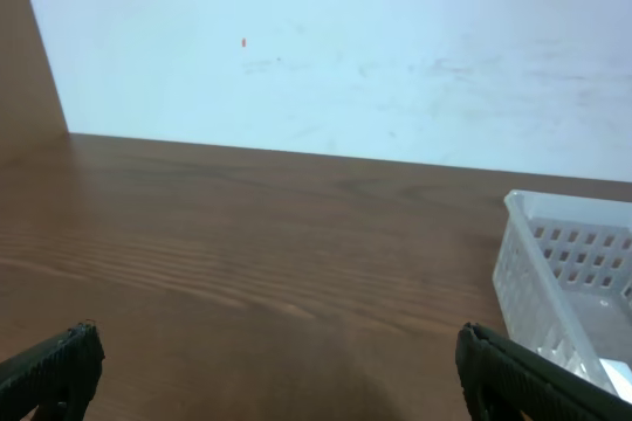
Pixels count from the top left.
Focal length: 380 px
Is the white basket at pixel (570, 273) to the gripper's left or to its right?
Right
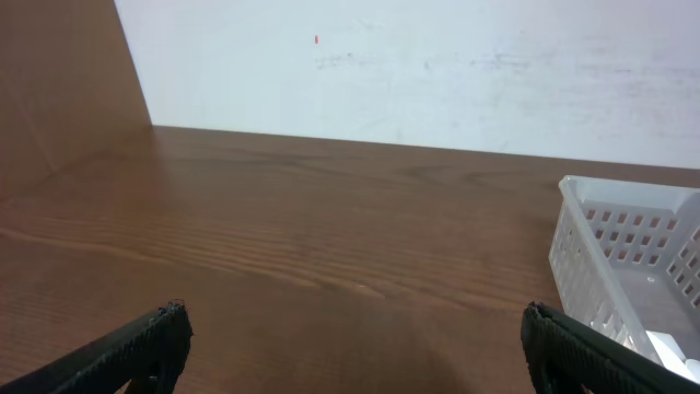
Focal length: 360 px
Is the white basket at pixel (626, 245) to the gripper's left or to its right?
Right
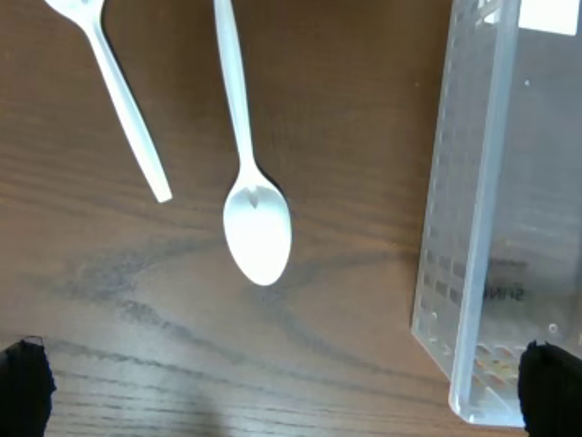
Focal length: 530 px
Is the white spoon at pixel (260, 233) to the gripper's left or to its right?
Left
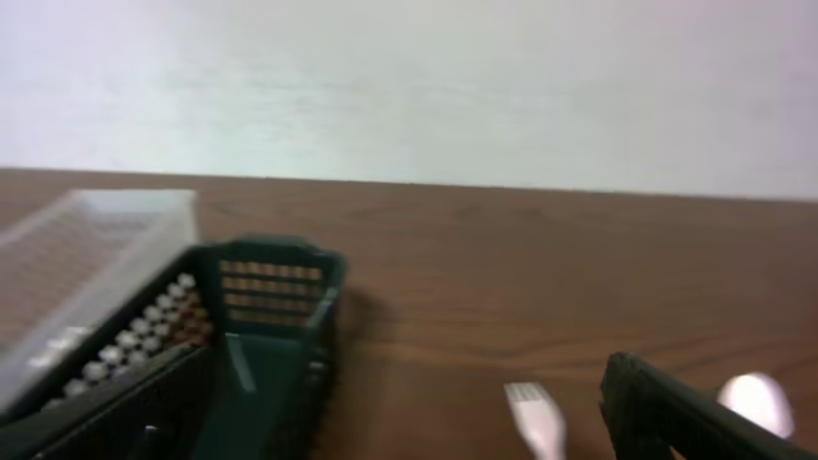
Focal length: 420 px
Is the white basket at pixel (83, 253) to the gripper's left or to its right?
Left
